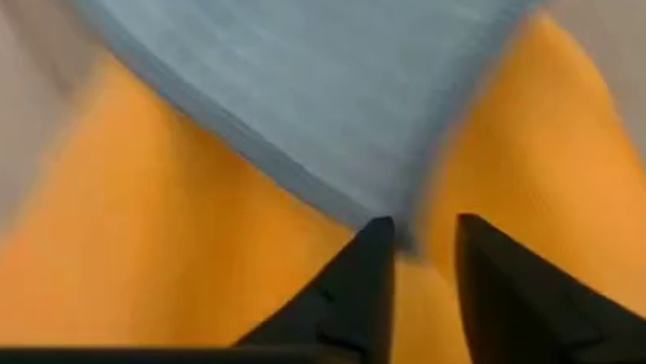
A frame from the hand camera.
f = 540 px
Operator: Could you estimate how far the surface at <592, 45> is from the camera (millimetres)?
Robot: ~160 mm
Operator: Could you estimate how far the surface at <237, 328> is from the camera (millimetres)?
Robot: ~139 mm
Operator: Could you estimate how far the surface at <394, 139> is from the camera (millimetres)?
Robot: ~139 mm
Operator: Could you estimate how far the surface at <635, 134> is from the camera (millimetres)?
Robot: ~160 mm
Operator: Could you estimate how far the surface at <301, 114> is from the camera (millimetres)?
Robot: ~140 mm
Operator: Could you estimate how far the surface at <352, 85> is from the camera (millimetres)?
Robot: ~144 mm
